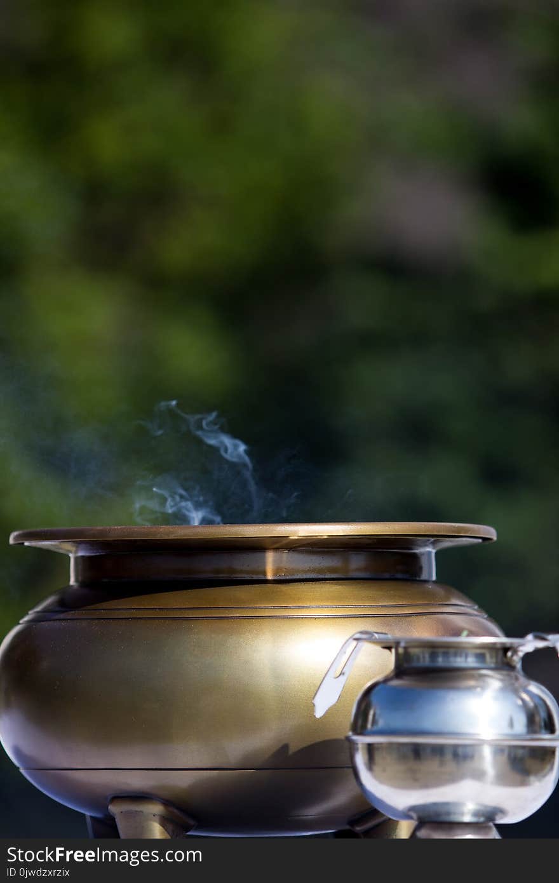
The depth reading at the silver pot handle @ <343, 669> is 40.9 in.
